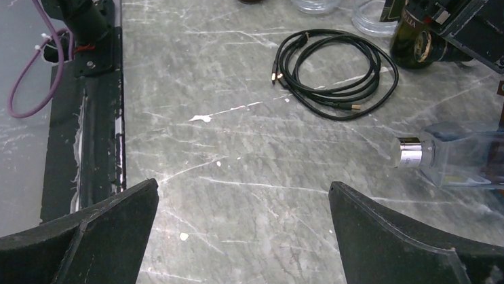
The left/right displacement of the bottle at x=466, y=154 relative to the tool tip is eight inches right.
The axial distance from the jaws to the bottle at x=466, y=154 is four inches.
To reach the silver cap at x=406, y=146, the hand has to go right.
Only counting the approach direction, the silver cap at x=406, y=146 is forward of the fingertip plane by five inches.
